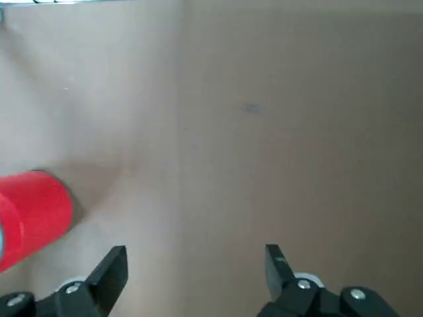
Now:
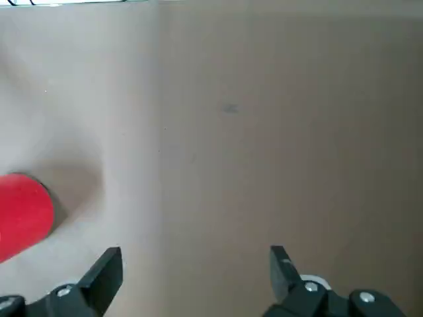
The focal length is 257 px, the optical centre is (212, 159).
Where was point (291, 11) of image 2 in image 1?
[313, 6]
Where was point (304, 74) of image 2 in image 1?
[325, 71]
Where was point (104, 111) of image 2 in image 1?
[122, 109]
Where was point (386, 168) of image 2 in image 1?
[410, 168]
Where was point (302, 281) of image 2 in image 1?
on the gripper
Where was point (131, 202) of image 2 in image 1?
[148, 200]
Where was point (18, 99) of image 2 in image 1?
[38, 96]
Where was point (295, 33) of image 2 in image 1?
[316, 29]
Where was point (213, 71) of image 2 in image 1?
[232, 68]
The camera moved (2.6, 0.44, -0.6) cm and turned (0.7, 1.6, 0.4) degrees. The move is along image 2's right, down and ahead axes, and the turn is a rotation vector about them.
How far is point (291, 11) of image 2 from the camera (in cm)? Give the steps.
In image 1: (313, 6)
Lens distortion: small
Without the rotation = (313, 6) rotated by (-0.7, -1.6, -0.4) degrees = (303, 11)
Parallax in x = 303 - 291 = 12 px
Pixels from centre = 303 - 212 = 91 px
Depth = (focal length × move right - pixels from centre × move ahead) / parallax = (257 × 2.6 - 91 × (-0.6)) / 12 = (668.2 - (-54.6)) / 12 = 722.8 / 12 = 60.2 cm
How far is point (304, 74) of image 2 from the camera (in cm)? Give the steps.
In image 1: (325, 71)
Lens distortion: small
Without the rotation = (325, 71) rotated by (-0.7, -1.6, -0.4) degrees = (316, 75)
Parallax in x = 316 - 304 = 12 px
Pixels from centre = 316 - 212 = 104 px
Depth = (focal length × move right - pixels from centre × move ahead) / parallax = (257 × 2.6 - 104 × (-0.6)) / 12 = (668.2 - (-62.4)) / 12 = 730.6 / 12 = 60.9 cm
